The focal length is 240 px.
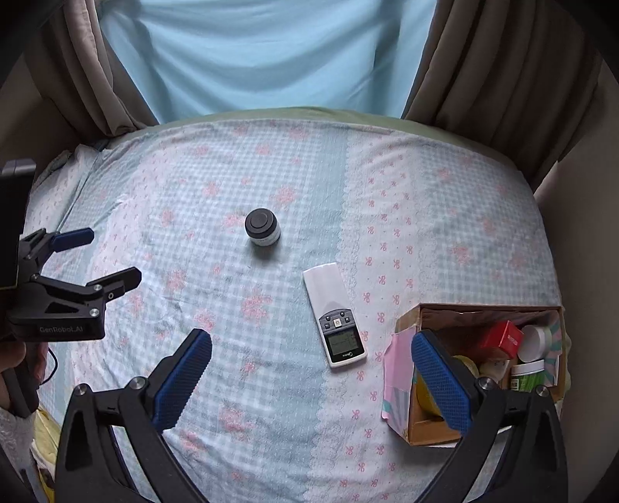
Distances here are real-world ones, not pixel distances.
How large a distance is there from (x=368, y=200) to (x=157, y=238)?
42.9 cm

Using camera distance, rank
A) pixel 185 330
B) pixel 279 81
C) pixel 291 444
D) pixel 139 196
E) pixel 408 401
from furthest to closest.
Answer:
pixel 279 81 → pixel 139 196 → pixel 185 330 → pixel 291 444 → pixel 408 401

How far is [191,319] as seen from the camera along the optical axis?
0.343 metres

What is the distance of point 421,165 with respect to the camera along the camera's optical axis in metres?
0.470

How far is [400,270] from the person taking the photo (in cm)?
37.9

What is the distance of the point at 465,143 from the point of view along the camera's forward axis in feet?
1.735

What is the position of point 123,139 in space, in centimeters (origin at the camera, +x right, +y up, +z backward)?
(-65.2, 44.4, -55.4)

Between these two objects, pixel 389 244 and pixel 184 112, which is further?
pixel 184 112

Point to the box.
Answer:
(421, 433)

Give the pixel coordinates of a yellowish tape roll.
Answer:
(425,394)

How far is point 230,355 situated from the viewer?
32.4 cm

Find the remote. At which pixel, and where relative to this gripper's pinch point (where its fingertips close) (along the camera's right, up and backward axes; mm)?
[335,320], offset (41, -45, -210)

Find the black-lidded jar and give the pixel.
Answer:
(262, 228)

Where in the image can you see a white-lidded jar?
[535, 337]

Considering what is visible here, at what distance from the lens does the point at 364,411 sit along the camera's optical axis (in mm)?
291

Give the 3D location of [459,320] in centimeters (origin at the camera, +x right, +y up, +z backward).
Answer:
(21.7, -7.9, -27.8)

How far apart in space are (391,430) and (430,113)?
2.628ft

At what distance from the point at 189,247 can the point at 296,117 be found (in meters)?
0.424

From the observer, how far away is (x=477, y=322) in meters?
0.285

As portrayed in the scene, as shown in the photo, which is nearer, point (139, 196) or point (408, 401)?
point (408, 401)

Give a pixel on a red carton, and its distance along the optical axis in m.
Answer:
(503, 339), 0.229 m

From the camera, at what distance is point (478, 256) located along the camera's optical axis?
373 millimetres

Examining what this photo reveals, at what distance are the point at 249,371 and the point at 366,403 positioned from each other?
0.590 ft
